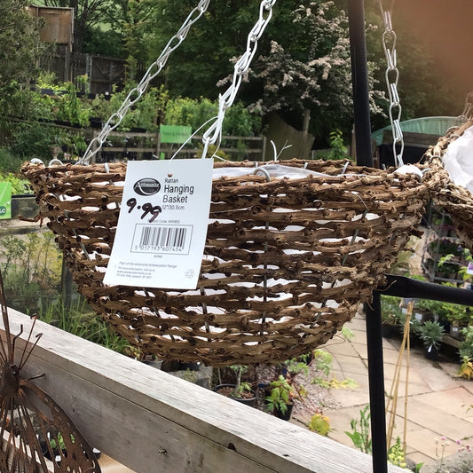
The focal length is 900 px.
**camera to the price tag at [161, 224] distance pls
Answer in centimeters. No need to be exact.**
Depth: 69 cm.

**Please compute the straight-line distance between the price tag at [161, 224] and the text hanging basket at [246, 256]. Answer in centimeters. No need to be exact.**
Looks like 7 cm.

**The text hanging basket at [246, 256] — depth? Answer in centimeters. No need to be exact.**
Roughly 68 cm from the viewpoint.

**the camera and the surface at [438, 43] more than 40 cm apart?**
yes

